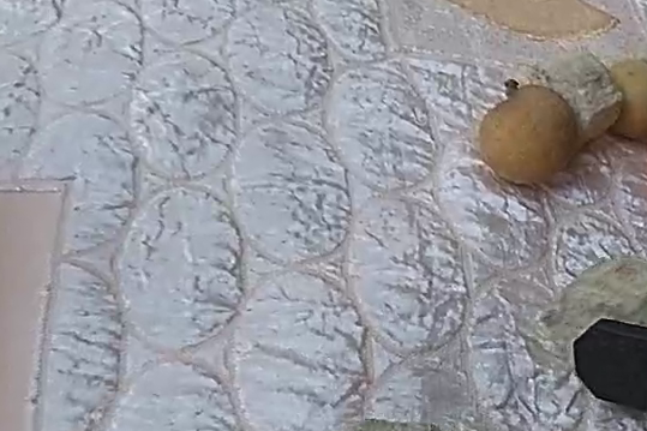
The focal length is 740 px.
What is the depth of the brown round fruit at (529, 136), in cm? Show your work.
True span ≈ 2.4 cm
Opposite edges: (500, 102), (559, 171)
Apparent span = √((559 − 500)² + (171 − 102)²) = 91 px
Distance = focal length × true span / apparent span = 740 × 2.4 / 91 = 19.5 cm
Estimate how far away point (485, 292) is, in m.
0.187
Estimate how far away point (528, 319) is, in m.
0.186
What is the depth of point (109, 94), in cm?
18.9
